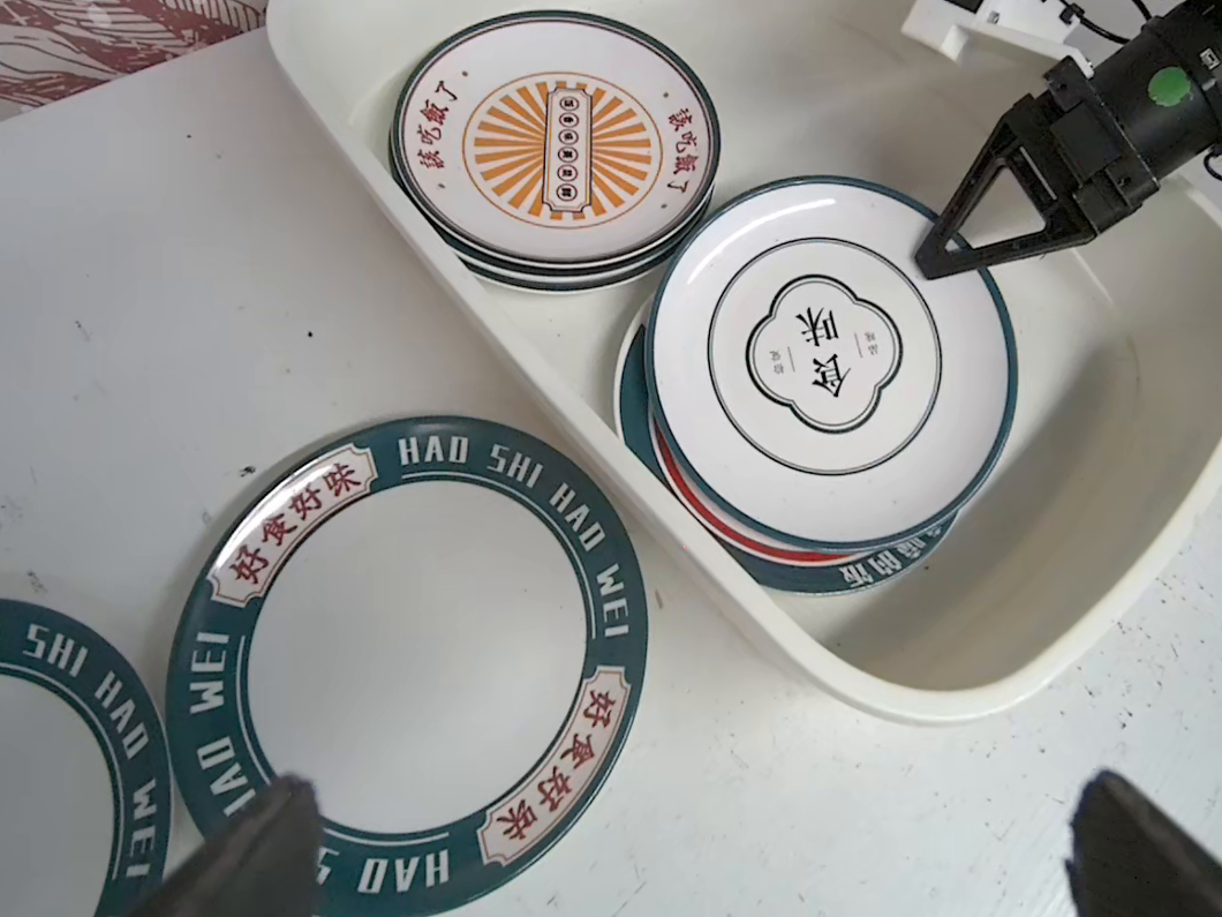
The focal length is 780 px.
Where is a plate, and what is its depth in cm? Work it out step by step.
Location: (416, 628)
Endpoints: (232, 530), (592, 796)
Span in pixels = √((592 - 232)² + (796 - 530)²) = 448 px
True span ≈ 17.8 cm
Distance from the camera = focal length × true span / span in pixels = 780 × 17.8 / 448 = 31.0 cm
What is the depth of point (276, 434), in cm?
36.2
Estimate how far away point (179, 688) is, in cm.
29.0
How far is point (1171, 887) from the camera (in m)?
0.076
